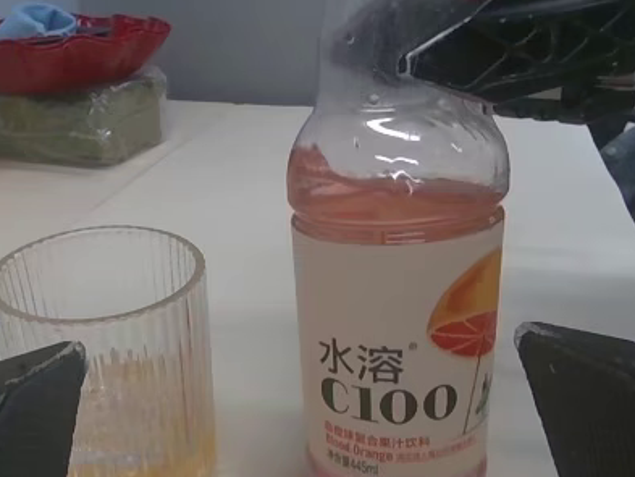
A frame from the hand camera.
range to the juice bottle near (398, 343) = 18.1 centimeters.
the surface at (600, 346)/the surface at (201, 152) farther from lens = The surface at (201, 152).
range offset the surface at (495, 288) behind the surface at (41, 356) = 10.5 centimeters.
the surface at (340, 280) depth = 18.0 centimeters.
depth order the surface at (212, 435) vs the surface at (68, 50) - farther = The surface at (68, 50).
